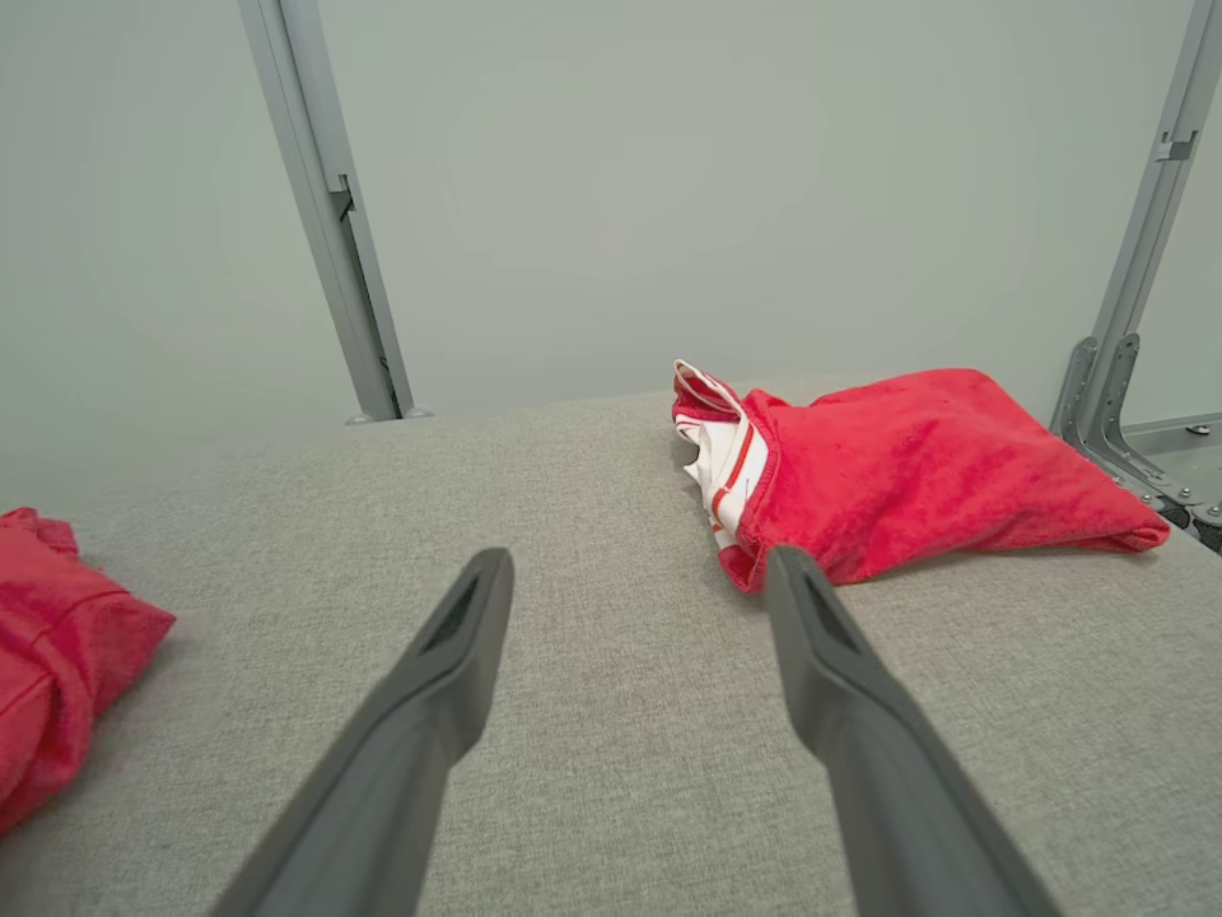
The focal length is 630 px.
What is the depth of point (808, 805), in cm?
18.9
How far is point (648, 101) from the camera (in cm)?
66.0
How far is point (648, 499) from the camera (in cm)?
32.7
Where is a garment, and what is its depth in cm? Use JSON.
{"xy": [885, 475], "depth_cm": 27.8}
